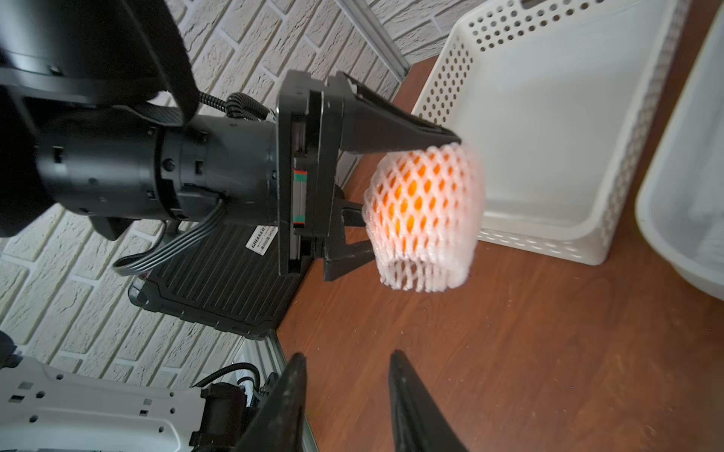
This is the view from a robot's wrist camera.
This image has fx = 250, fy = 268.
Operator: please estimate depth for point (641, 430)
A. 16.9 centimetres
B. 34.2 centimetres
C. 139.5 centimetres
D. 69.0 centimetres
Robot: A
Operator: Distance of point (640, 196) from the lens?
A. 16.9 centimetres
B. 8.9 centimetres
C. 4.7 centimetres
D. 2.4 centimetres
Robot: A
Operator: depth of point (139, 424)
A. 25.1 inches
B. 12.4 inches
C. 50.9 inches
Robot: B
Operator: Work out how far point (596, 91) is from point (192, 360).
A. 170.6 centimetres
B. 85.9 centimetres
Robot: B
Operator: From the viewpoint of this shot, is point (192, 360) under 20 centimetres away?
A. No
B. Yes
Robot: A
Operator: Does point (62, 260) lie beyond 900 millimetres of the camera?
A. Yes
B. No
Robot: B
